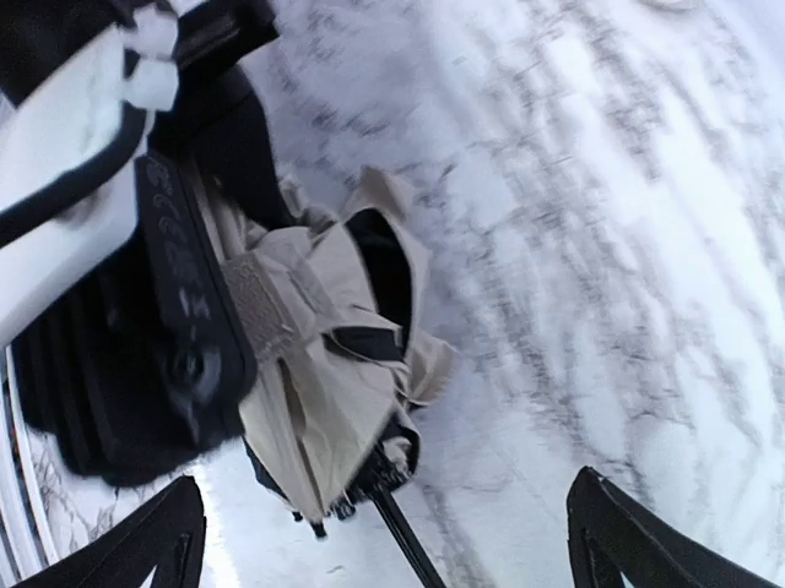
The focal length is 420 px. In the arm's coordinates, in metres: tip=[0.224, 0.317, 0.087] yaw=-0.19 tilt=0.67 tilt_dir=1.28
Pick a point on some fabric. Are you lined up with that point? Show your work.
Fabric: at (325, 368)
Going straight down, the gripper lands at: (377, 476)
Error right in the picture: about -0.015 m
Error up in the picture: about 0.034 m
Picture right, in the arm's axes = (cos(yaw), sin(yaw)) = (cos(-0.19), sin(-0.19)) = (0.982, -0.189)
Picture up, in the arm's axes = (-sin(yaw), cos(yaw)) = (0.189, 0.982)
Move = error right * picture right + error up * picture up = -0.015 * (0.982, -0.189) + 0.034 * (0.189, 0.982) = (-0.008, 0.036) m
Target = tip + move = (0.224, 0.317) + (-0.008, 0.036) = (0.216, 0.353) m
Distance to move = sqrt((-0.008)^2 + 0.036^2) = 0.037 m
Lined up (within 0.02 m)? 0.037 >= 0.02, so no
